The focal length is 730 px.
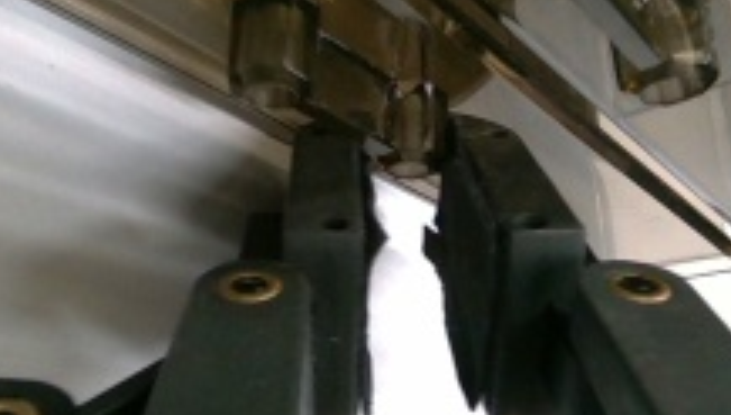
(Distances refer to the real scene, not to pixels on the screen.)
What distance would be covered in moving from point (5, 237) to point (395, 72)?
0.046 metres

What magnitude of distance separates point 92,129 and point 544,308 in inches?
2.19

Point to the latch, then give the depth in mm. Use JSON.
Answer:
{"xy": [412, 126], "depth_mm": 94}

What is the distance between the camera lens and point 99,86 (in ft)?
0.256

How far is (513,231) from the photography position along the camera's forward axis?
0.077 metres

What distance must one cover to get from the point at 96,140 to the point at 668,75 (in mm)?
64

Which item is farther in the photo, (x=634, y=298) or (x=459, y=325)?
(x=459, y=325)

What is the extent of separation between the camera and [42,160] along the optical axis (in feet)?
0.262

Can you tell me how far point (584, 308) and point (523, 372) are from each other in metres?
0.015

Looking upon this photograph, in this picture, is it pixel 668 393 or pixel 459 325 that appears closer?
pixel 668 393

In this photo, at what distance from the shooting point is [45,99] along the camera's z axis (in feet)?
0.267

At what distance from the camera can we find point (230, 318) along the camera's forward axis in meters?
0.066

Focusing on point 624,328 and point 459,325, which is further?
point 459,325

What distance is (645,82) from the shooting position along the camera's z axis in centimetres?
7.2

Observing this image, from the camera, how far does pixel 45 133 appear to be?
0.265 ft

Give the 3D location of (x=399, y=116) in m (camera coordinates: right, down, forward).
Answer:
(0.004, -0.012, 0.093)

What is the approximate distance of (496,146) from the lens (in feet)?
0.301

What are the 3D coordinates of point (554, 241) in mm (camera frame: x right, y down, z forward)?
(20, 3, 77)
